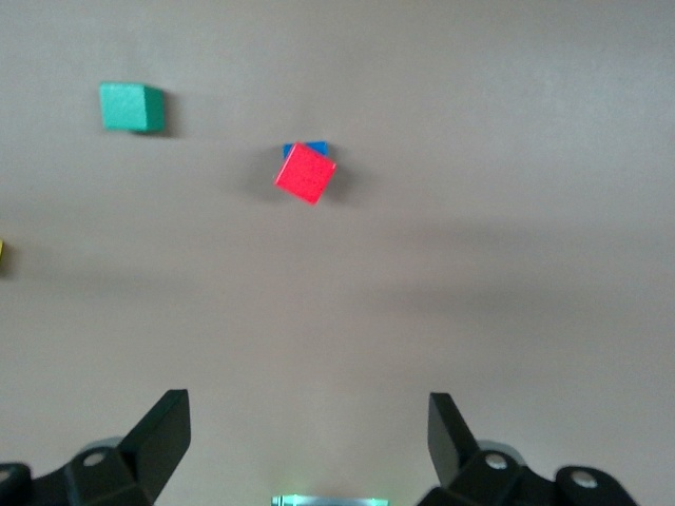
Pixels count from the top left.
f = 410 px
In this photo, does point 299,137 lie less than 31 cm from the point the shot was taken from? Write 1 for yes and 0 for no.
0

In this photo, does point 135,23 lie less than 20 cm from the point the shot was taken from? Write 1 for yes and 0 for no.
0

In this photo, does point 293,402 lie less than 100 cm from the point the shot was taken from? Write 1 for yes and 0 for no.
1

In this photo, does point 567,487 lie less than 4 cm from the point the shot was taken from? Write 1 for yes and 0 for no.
0

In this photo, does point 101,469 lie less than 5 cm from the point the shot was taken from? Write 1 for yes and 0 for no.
0

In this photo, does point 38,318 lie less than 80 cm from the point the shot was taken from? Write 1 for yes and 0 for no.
1

